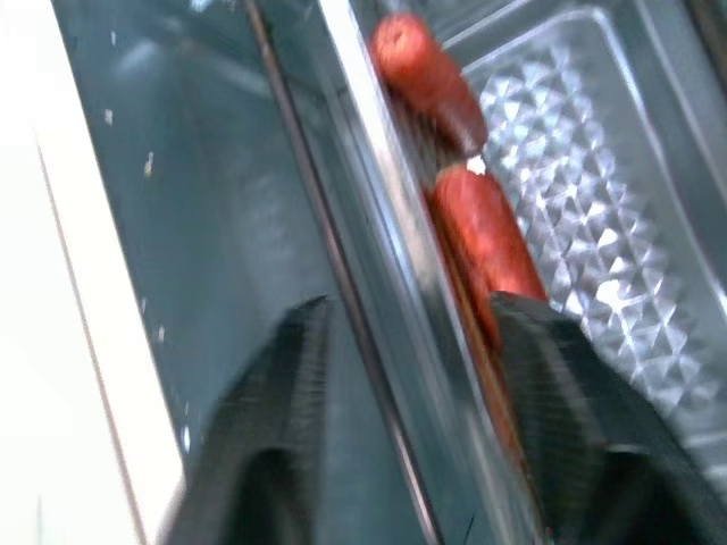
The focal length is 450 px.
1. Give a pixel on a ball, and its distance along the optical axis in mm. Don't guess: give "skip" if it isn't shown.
skip
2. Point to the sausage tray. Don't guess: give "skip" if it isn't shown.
(591, 204)
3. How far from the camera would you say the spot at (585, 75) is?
296mm
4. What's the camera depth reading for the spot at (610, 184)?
287mm
